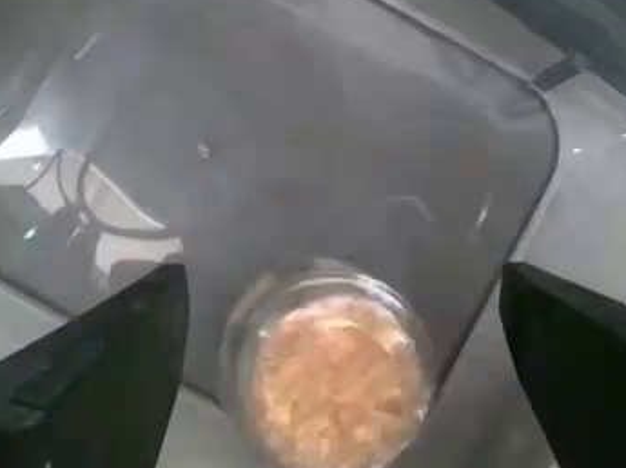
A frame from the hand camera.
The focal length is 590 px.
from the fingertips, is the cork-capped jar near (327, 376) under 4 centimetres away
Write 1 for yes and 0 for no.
1
